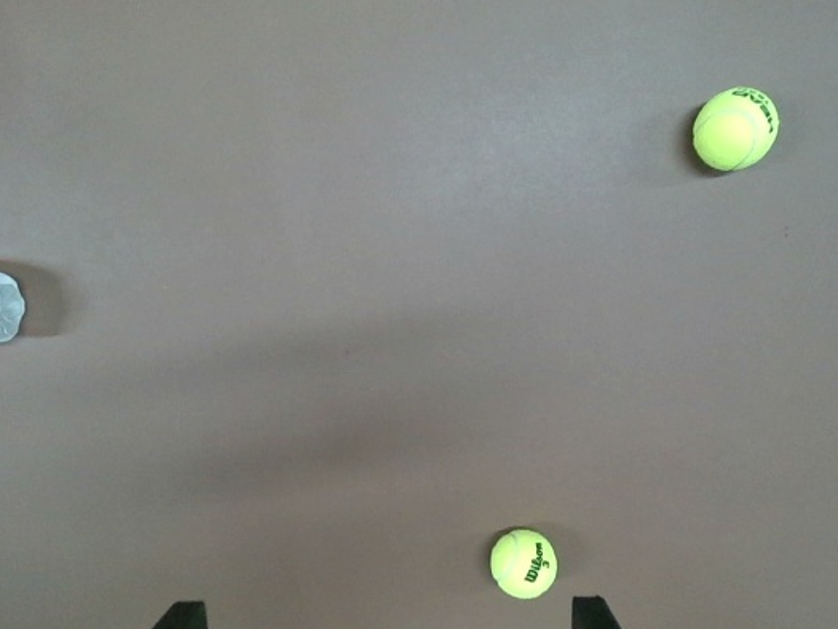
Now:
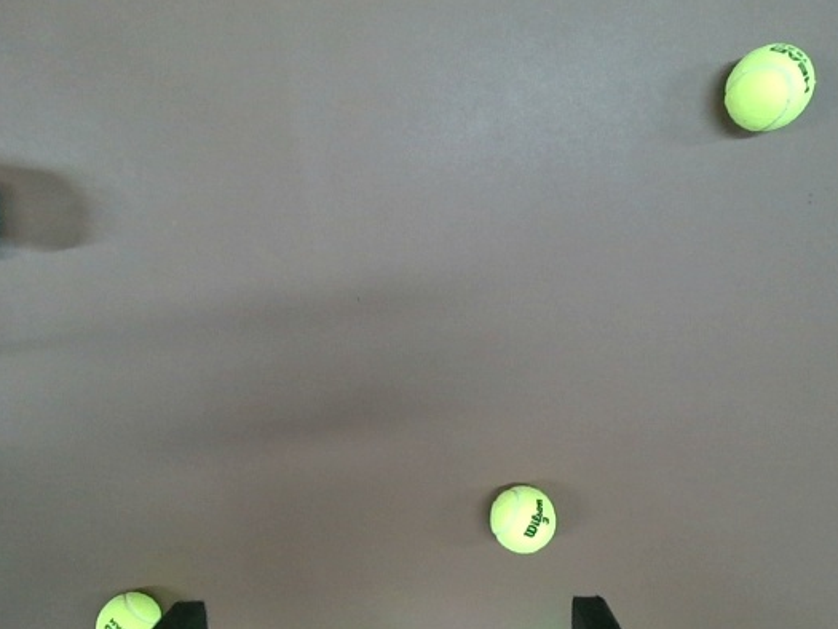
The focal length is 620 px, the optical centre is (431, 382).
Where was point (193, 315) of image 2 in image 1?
[187, 375]
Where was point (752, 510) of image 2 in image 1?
[756, 542]
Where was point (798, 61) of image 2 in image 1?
[760, 103]
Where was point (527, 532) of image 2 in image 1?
[528, 577]
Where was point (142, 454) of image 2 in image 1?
[141, 514]
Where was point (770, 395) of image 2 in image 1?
[763, 425]
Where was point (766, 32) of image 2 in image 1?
[728, 77]
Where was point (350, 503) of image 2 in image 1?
[349, 555]
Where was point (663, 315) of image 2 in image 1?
[650, 352]
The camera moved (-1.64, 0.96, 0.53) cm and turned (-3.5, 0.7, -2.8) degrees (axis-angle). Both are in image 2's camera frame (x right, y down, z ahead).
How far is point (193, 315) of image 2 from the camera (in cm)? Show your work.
Match in image 1: (187, 375)
Lens distortion: small
With the camera's turn undone = (187, 375) rotated by (3.5, -0.7, 2.8) degrees = (179, 325)
Parallax in x = 179 − 193 = -14 px
Pixels from centre = 179 − 431 = -252 px
Depth = (focal length × move right − pixels from centre × move ahead) / parallax = (620 × (-1.64) − (-252) × 0.53) / (-14) = (-1016.8 − (-133.56)) / (-14) = -883.24 / (-14) = 63.1 cm
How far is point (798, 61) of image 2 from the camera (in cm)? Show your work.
Match in image 1: (760, 103)
Lens distortion: small
With the camera's turn undone = (760, 103) rotated by (3.5, -0.7, 2.8) degrees = (774, 75)
Parallax in x = 774 − 798 = -24 px
Pixels from centre = 774 − 431 = 343 px
Depth = (focal length × move right − pixels from centre × move ahead) / parallax = (620 × (-1.64) − 343 × 0.53) / (-24) = (-1016.8 − 181.79) / (-24) = -1198.59 / (-24) = 49.9 cm
